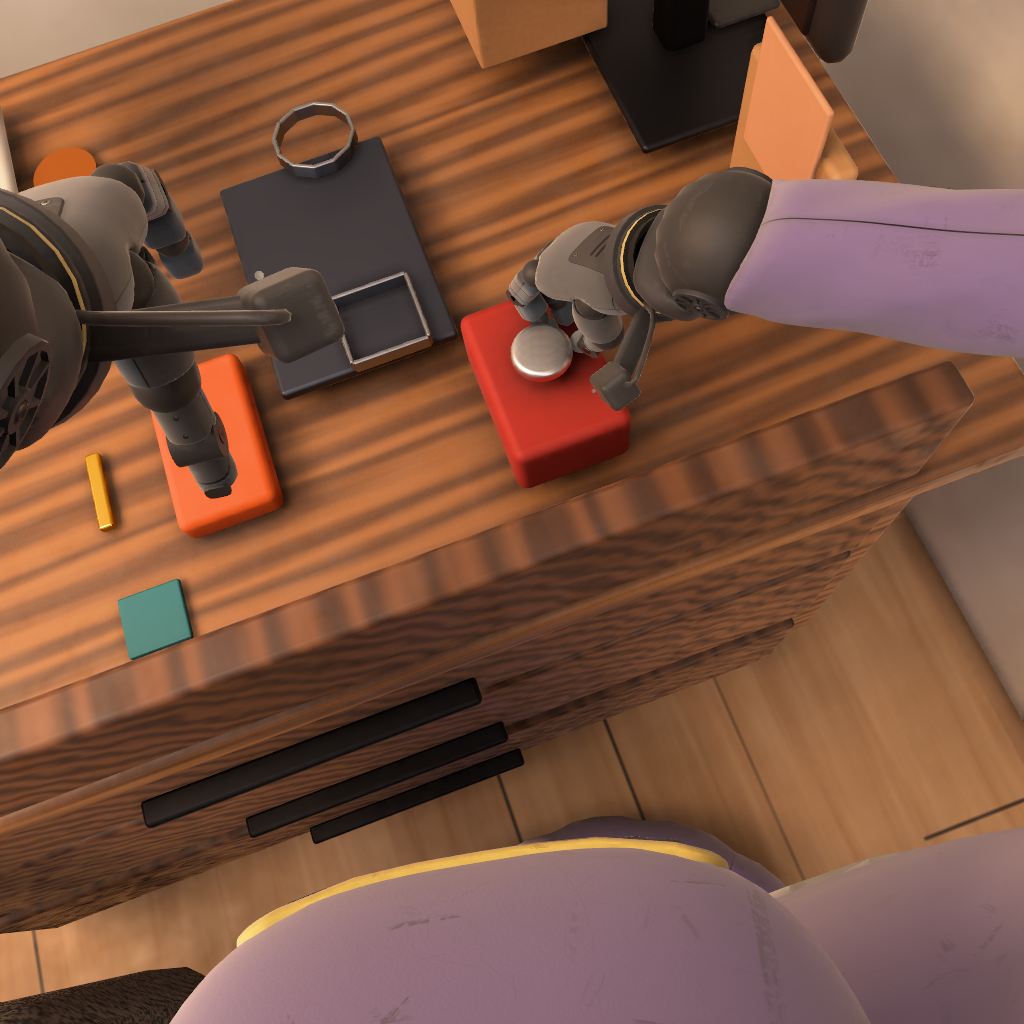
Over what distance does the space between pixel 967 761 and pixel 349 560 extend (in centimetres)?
106.6

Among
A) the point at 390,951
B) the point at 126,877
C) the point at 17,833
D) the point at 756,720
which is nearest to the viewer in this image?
the point at 390,951

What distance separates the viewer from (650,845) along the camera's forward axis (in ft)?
0.505

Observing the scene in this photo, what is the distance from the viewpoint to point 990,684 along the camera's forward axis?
55.62 inches

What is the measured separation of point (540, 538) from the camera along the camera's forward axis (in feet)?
1.968

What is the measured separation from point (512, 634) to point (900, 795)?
924 millimetres

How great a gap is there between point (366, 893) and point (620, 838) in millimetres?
42

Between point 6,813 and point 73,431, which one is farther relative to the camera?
point 73,431

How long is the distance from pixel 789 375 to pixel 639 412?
0.405ft

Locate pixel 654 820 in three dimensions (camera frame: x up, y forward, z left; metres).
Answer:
(-0.450, 1.385, -0.208)

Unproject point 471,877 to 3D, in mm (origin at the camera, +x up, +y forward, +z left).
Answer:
(-57, 148, 6)

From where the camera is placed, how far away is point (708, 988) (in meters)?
0.119

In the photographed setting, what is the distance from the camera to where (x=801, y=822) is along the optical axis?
1.367m

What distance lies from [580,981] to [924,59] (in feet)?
3.917

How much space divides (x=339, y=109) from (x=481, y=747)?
2.148 feet

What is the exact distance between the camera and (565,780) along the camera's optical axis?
4.643 feet

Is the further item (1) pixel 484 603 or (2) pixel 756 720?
(2) pixel 756 720

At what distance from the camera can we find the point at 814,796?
1.378 meters

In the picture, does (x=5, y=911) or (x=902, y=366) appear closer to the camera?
(x=902, y=366)

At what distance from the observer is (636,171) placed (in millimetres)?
841

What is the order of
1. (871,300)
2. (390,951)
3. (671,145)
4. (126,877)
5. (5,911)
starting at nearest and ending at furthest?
(390,951) < (871,300) < (671,145) < (5,911) < (126,877)

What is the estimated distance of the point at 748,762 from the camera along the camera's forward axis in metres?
1.402

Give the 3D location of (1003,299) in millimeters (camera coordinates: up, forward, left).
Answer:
(83, 371, -192)
